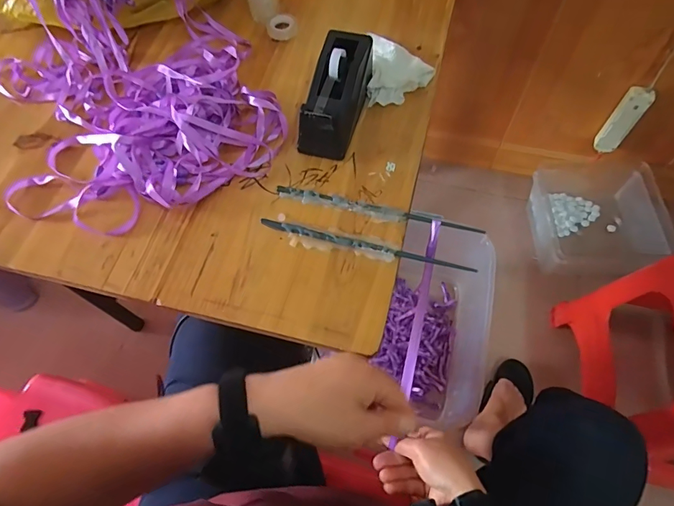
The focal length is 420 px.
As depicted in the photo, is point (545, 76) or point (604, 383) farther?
point (545, 76)

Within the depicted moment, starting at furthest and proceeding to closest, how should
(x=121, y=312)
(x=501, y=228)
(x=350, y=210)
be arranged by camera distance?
(x=501, y=228)
(x=121, y=312)
(x=350, y=210)

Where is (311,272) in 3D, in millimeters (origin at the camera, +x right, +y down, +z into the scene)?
(-27, 20, 450)

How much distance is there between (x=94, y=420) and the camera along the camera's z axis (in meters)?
0.328

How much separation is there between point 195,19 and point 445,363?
3.042ft

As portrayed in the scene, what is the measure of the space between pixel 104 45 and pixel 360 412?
1.921 ft

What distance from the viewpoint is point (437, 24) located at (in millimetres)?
633

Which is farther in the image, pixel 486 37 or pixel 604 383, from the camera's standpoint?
pixel 486 37

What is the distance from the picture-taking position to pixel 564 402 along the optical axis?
1.826ft

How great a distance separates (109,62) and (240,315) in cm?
42.3

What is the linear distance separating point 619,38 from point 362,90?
755mm

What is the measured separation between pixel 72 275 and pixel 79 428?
20.3 cm

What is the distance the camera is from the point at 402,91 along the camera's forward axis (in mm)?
560

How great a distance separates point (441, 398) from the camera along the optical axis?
1.063 metres

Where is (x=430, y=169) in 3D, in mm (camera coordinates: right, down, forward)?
(303, -272, 1379)

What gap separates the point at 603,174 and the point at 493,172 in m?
0.298

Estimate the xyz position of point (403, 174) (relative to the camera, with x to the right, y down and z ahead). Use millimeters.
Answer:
(80, -95, 510)

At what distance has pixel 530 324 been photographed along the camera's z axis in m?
1.216

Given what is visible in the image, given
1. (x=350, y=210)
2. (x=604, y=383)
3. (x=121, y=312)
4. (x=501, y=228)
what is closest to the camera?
(x=350, y=210)

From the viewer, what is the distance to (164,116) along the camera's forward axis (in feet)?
1.684

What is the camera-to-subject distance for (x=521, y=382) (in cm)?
106.5

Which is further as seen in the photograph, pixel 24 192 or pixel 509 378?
pixel 509 378

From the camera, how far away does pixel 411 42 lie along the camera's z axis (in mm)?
616
